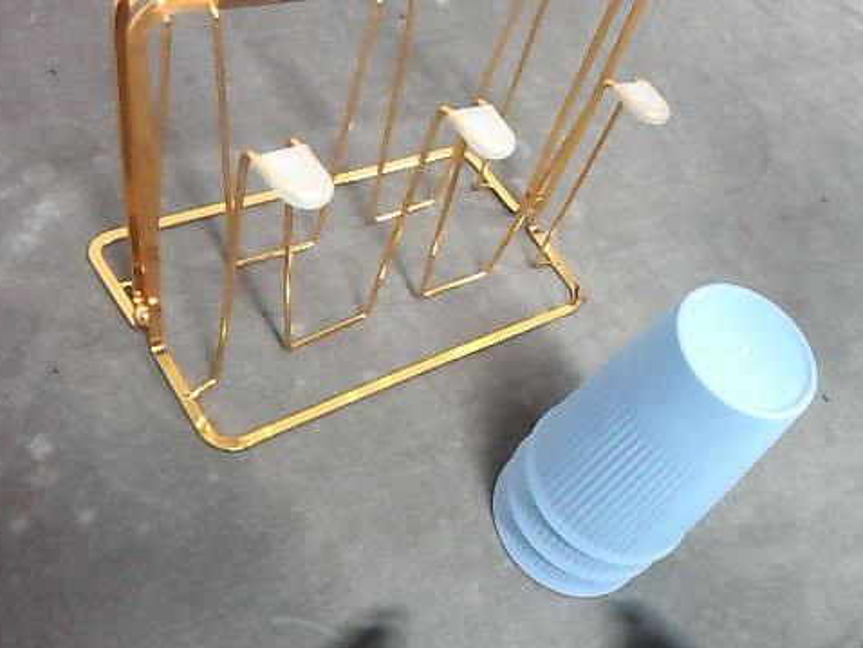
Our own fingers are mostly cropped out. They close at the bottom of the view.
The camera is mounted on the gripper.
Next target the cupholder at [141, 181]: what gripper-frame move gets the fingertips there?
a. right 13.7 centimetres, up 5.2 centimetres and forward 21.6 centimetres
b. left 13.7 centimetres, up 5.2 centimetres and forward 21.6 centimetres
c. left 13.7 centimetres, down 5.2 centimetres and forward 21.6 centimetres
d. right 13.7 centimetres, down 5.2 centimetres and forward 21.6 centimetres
b.
